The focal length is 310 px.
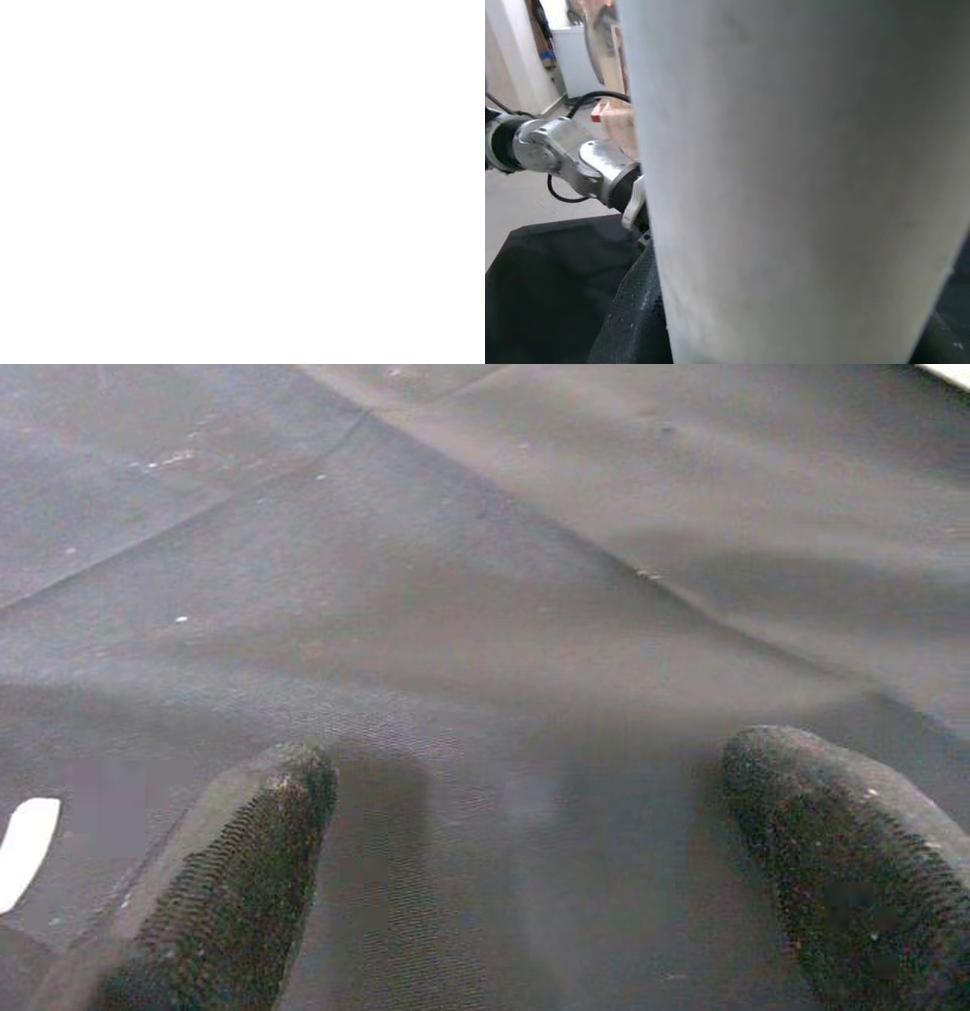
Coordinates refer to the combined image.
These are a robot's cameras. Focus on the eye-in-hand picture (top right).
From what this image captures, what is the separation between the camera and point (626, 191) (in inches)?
11.98

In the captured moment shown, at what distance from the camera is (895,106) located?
4.4 cm

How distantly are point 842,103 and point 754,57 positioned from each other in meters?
0.014

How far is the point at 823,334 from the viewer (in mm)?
61

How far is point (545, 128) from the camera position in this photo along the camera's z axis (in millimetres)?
322

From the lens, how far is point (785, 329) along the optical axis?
0.060 meters

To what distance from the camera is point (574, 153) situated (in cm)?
31.7

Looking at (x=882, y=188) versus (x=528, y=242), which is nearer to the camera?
(x=882, y=188)

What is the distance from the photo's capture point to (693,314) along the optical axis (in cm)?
6.4

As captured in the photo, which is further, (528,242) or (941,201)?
(528,242)

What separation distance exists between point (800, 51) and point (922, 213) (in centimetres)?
3.4

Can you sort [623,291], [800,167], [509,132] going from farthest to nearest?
[509,132] > [623,291] > [800,167]

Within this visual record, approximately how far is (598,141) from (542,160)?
0.059 meters

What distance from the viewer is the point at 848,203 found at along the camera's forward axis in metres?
0.049

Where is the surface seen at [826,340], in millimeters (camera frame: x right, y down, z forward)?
(20, 32, 62)

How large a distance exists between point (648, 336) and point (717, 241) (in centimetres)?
2.7

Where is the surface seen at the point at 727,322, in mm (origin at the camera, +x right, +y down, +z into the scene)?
(0, 29, 62)

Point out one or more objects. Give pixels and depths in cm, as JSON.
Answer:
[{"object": "leg", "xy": [788, 182], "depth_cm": 4.9}]
